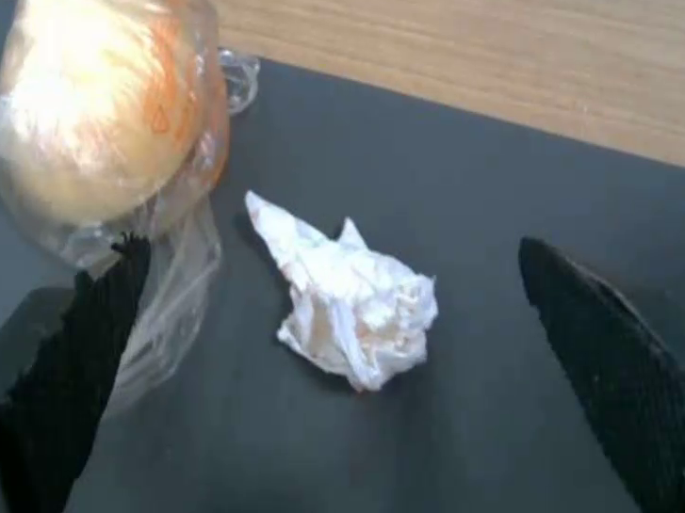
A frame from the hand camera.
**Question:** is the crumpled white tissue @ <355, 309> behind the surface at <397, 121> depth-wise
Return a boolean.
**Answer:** false

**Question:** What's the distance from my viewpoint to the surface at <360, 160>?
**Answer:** 20.0 cm

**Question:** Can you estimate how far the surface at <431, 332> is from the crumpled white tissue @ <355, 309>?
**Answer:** 3.5 cm

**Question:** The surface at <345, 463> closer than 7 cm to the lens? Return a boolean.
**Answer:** false

